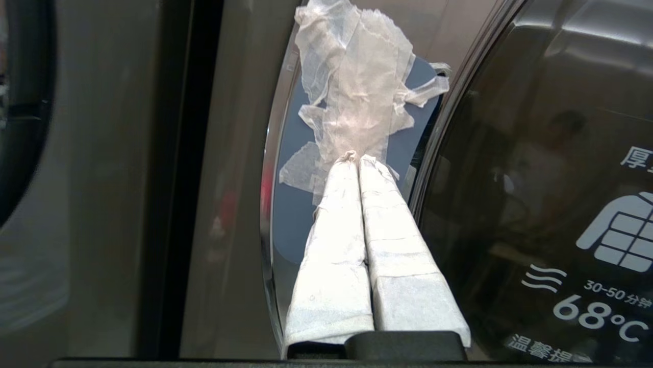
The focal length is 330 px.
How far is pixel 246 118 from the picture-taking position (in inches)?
8.21

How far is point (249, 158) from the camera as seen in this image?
0.214 meters

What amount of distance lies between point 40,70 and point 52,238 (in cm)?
12.4

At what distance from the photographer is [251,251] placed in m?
0.231

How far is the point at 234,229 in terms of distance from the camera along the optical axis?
0.224 m

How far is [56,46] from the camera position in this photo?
21.2cm

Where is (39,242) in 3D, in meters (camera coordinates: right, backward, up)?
(-0.221, -0.254, -0.042)

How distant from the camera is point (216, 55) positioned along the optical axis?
19.9 cm

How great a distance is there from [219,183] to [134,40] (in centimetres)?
10.5

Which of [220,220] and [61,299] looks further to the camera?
[61,299]

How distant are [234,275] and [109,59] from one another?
16.4 centimetres

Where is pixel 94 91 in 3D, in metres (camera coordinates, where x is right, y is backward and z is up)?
(-0.158, -0.225, 0.065)

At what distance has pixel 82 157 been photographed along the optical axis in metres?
0.243

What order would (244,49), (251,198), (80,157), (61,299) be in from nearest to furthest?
(244,49) → (251,198) → (80,157) → (61,299)

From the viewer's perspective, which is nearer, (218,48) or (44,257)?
(218,48)

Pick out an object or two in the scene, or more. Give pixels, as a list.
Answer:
- blue label (300, 215)
- dark glass (536, 179)

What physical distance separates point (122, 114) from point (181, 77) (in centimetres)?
6.0

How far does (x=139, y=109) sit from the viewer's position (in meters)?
0.227
